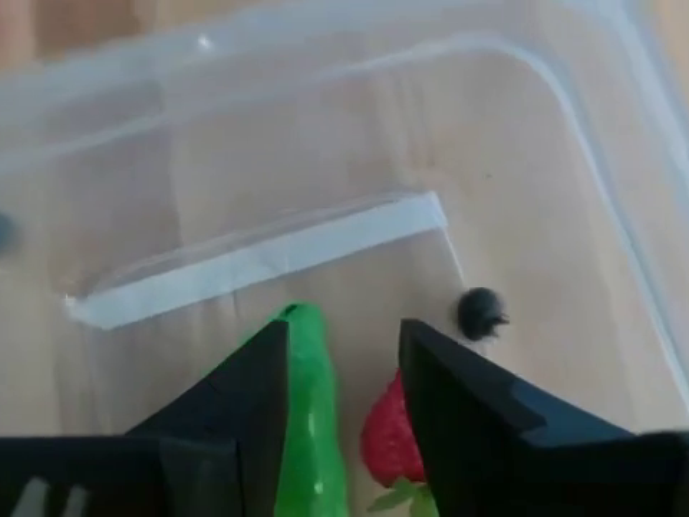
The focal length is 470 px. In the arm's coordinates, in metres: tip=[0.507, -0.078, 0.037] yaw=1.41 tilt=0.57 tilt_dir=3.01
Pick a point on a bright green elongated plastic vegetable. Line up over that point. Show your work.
Bright green elongated plastic vegetable: at (312, 481)
Where the gripper would land: (342, 345)
Gap right in the image ~ -0.009 m
Gap up in the image ~ -0.036 m
Image right, in the arm's axes = (cos(yaw), sin(yaw)) = (cos(1.41), sin(1.41)) = (0.160, 0.987)
Image up, in the arm's axes = (-sin(yaw), cos(yaw)) = (-0.987, 0.160)
Move = gap right * image right + gap up * image up = -0.009 * (0.160, 0.987) + (-0.036) * (-0.987, 0.160) = (0.034, -0.015) m
New position = tip + move = (0.507, -0.078) + (0.034, -0.015) = (0.541, -0.093) m
Length of the move = sqrt(0.034**2 + (-0.015)**2) = 0.037 m
Lined up before moving (within 0.02 m)? 0.037 >= 0.02, so no
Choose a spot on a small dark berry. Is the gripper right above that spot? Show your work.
Small dark berry: at (480, 316)
Where the gripper would land: (342, 345)
Gap right in the image ~ 0.041 m
Gap up in the image ~ 0.008 m
Image right, in the arm's axes = (cos(yaw), sin(yaw)) = (cos(1.41), sin(1.41)) = (0.160, 0.987)
Image up, in the arm's axes = (-sin(yaw), cos(yaw)) = (-0.987, 0.160)
Move = gap right * image right + gap up * image up = 0.041 * (0.160, 0.987) + 0.008 * (-0.987, 0.160) = (-0.001, 0.042) m
New position = tip + move = (0.507, -0.078) + (-0.001, 0.042) = (0.506, -0.036) m
Length of the move = sqrt((-0.001)**2 + 0.042**2) = 0.042 m
Lined up (within 0.02 m)? 0.042 >= 0.02, so no
